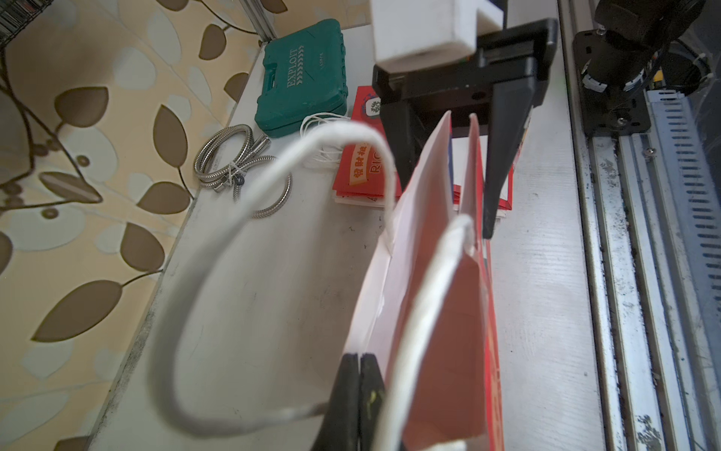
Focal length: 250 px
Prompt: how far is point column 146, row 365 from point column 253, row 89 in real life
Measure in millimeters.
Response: Straight line: 603 mm.

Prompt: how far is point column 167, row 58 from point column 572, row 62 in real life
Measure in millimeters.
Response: Straight line: 754 mm.

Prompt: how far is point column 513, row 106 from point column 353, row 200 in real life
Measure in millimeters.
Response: Straight line: 300 mm.

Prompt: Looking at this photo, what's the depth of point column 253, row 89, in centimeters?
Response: About 64.6 cm from the camera.

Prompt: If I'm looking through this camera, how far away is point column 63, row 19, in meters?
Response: It's roughly 0.381 m from the lens.

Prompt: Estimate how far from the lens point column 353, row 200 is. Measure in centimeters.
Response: Close to 42.5 cm.

